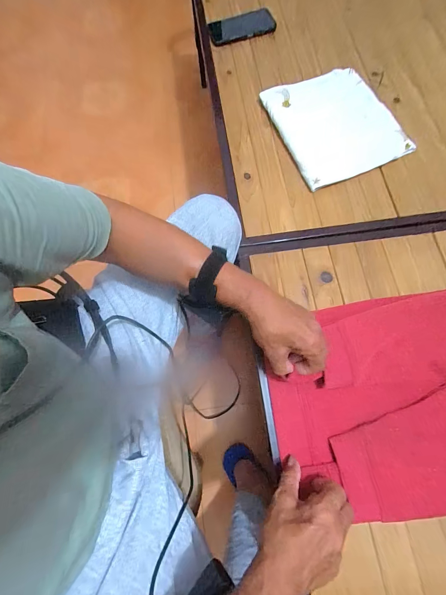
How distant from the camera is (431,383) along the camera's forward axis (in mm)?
430

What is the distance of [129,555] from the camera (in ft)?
1.14

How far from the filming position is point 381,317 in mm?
438

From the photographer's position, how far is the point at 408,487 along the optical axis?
1.280 feet

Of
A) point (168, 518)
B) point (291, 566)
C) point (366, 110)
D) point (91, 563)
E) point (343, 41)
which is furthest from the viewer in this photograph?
point (343, 41)

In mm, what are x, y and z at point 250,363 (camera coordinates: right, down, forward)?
(77, 186, 777)

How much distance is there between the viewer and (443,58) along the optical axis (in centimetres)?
76.0

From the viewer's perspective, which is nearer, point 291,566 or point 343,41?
point 291,566

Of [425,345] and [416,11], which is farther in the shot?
[416,11]

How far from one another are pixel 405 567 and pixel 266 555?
25.0cm

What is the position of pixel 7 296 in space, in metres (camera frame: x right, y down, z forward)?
(-0.206, -0.001, 0.263)

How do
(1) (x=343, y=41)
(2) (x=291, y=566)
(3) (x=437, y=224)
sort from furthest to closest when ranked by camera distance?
(1) (x=343, y=41) → (3) (x=437, y=224) → (2) (x=291, y=566)

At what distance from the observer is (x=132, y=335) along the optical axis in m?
0.43

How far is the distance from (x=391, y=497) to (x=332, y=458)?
0.285 feet

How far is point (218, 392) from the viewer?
2.658 ft

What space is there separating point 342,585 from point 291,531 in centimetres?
17.5

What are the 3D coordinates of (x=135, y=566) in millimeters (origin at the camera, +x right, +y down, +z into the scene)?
(-109, 336, 344)

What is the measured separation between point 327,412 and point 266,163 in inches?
18.90

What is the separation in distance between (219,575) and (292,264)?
1.446ft

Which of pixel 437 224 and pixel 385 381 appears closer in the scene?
pixel 385 381

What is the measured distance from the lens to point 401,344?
435 millimetres

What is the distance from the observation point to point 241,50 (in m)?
0.73

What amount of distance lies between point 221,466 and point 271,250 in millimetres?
597
